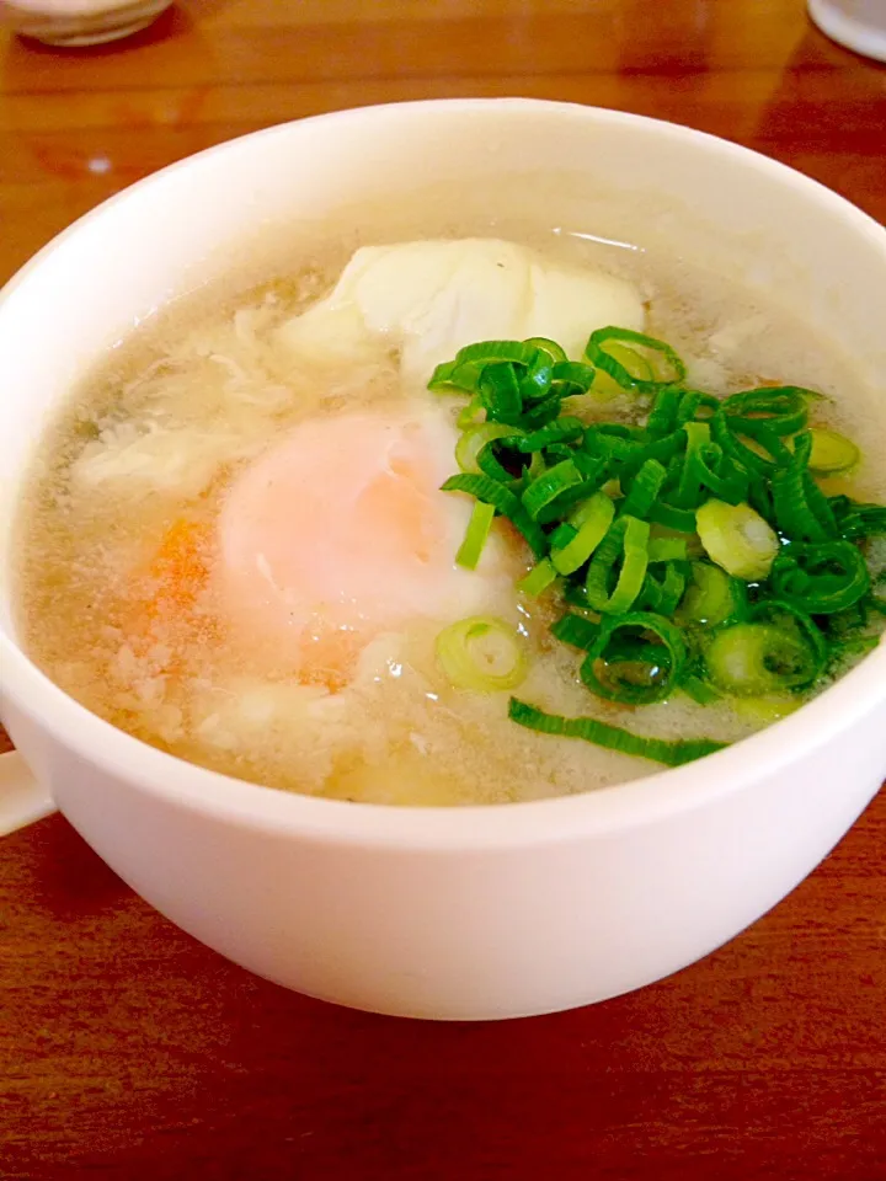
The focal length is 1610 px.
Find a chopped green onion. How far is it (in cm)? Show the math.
Pixel: (612, 735)
Edges: (508, 712), (720, 749)
Size in pixels = sqrt((720 - 508)**2 + (749 - 712)**2) = 215 px
Actual size ~ 2.8 cm
Distance = focal length * actual size / size in pixels = 1610 * 2.8 / 215 = 21.0 cm
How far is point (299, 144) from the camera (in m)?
0.274
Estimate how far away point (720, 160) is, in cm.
25.7
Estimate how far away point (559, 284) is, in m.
0.276
